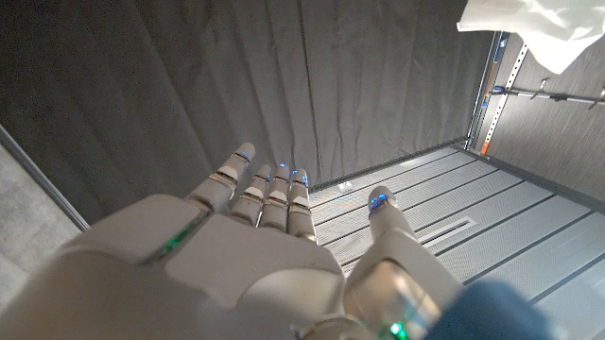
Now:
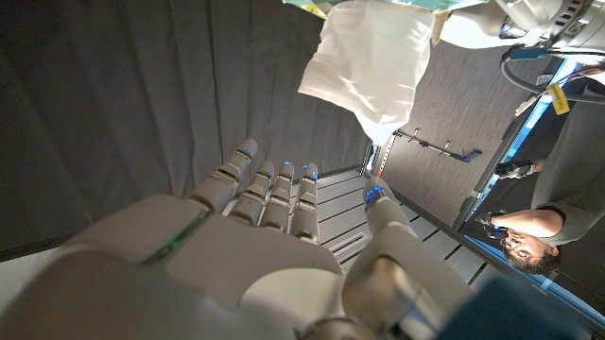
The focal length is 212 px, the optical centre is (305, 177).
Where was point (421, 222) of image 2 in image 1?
[557, 201]
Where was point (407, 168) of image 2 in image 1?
[531, 134]
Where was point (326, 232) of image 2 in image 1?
[420, 218]
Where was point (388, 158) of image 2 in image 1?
[498, 125]
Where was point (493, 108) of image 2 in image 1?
out of view
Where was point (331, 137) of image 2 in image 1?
[426, 110]
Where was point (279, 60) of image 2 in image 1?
[365, 39]
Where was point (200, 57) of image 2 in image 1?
[295, 57]
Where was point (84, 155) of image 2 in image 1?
[222, 158]
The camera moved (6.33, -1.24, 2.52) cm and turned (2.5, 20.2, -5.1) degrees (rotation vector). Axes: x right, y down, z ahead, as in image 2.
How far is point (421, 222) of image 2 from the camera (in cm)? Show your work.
Same point in image 1: (557, 201)
Lens distortion: small
With the camera's turn undone = (557, 201) rotated by (-2.5, -20.2, 5.1) degrees = (425, 217)
Disparity in y = 217 - 222 = -5 px, too small to triangulate
Depth: about 208.1 cm
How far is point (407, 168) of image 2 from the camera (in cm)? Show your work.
Same point in image 1: (531, 134)
Lens distortion: small
With the camera's turn undone = (531, 134) rotated by (-2.5, -20.2, 5.1) degrees = (412, 165)
Disparity in x = 412 - 407 = 5 px, too small to triangulate
Depth: about 227.0 cm
